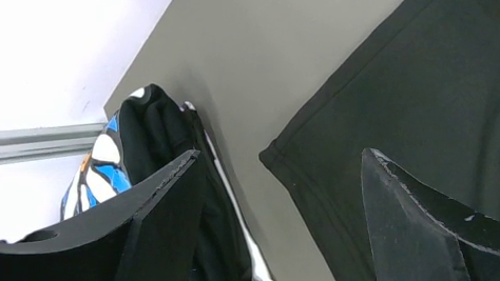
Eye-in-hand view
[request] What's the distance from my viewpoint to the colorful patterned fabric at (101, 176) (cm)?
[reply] roughly 36.6 cm
